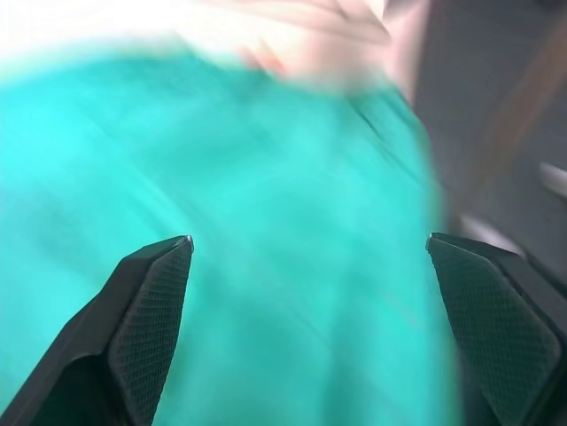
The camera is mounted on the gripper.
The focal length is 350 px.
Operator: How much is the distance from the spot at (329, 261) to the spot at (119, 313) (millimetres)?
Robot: Approximately 145 millimeters.
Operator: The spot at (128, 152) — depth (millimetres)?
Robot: Approximately 246 millimeters.
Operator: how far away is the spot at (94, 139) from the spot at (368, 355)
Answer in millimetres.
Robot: Approximately 237 millimeters.
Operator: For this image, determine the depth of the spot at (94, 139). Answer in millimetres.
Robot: Approximately 259 millimeters.
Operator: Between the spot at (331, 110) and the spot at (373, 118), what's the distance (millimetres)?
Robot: Approximately 33 millimeters.
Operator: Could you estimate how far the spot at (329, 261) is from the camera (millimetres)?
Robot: Approximately 198 millimeters.
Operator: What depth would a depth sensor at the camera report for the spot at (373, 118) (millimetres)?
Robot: Approximately 275 millimeters.
